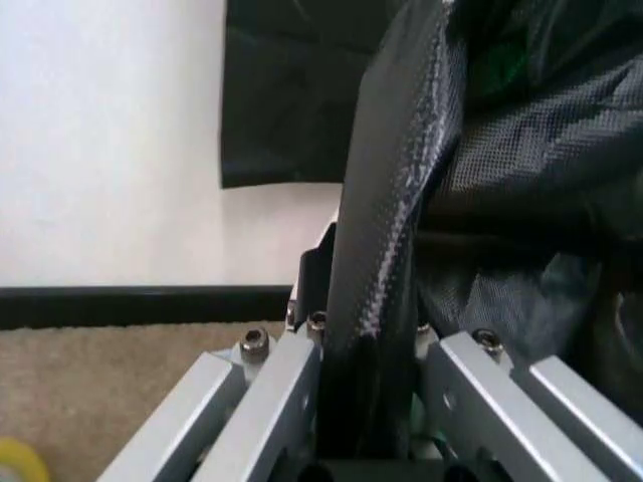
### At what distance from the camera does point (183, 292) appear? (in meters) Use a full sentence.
In camera coordinates, point (183, 292) has a depth of 0.45 m.

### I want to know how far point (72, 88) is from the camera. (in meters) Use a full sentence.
The camera sees point (72, 88) at a depth of 0.30 m.

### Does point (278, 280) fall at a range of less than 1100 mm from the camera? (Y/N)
Y

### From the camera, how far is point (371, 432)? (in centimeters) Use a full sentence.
From where the picture was taken, point (371, 432) is about 9 cm away.

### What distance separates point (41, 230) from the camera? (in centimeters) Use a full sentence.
The z-distance from the camera to point (41, 230) is 35 cm.

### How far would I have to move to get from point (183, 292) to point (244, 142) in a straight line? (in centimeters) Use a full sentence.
In the real scene, point (183, 292) and point (244, 142) are separated by 22 cm, point to point.

